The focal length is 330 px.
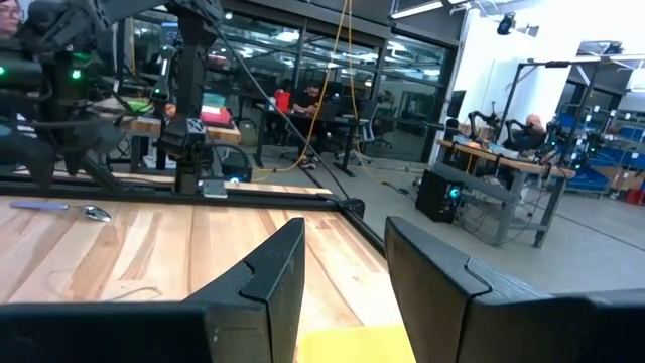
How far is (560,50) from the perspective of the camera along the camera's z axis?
448.8 centimetres

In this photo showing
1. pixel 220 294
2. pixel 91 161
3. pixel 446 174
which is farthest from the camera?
pixel 446 174

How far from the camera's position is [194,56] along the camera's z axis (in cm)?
63.2

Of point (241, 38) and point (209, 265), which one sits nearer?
point (209, 265)

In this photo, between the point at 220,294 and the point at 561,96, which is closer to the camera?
the point at 220,294

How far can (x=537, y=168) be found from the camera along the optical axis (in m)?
2.939

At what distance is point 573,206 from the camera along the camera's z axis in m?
5.052

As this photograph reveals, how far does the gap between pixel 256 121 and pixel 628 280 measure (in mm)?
4407

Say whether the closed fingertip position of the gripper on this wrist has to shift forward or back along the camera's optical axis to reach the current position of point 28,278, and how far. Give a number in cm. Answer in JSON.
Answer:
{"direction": "forward", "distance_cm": 28.9}

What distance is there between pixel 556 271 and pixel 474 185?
1.049 meters

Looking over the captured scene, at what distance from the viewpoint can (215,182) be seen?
2.644 feet

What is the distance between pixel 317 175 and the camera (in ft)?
13.552

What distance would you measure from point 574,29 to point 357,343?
5754 millimetres

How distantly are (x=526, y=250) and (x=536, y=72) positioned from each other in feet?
7.541

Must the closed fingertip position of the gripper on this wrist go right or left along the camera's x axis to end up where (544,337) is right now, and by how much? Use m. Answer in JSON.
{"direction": "right", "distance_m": 0.020}

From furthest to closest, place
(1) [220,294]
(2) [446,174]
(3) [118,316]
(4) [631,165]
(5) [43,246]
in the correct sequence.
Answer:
(4) [631,165]
(2) [446,174]
(5) [43,246]
(1) [220,294]
(3) [118,316]

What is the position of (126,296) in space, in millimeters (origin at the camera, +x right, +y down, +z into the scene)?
(-239, 143, 401)

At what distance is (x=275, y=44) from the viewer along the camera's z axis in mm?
4588

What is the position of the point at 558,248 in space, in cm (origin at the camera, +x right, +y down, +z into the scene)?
(253.1, 72.4, 345.7)

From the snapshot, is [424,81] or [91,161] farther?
[424,81]

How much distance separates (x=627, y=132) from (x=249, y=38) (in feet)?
19.349

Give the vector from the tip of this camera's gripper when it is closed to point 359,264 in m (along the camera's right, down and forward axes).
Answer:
(0.059, 0.133, 0.484)

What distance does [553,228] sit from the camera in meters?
4.093

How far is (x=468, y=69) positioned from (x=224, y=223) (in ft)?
17.299

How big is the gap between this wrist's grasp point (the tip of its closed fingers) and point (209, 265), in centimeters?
44.4

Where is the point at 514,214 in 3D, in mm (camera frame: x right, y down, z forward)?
(1863, 325, 3138)

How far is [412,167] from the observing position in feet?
17.833
